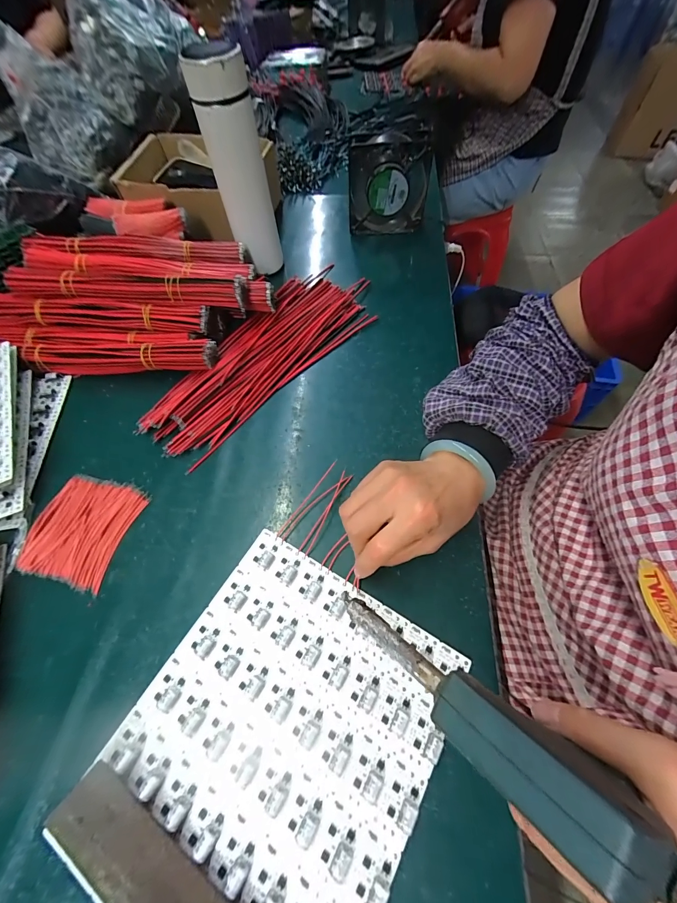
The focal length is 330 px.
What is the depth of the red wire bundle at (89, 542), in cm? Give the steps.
Edge pixels: (108, 482), (53, 580)
Actual size ≈ 10.9 cm
Apparent size = √((108 − 53)² + (580 − 482)²) = 112 px
Depth = focal length × actual size / apparent size = 330 × 10.9 / 112 = 32.1 cm
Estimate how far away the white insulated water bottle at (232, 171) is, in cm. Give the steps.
Edge pixels: (206, 40), (265, 275)
Actual size ≈ 32.1 cm
Apparent size = √((265 − 206)² + (275 − 40)²) = 242 px
Depth = focal length × actual size / apparent size = 330 × 32.1 / 242 = 43.8 cm
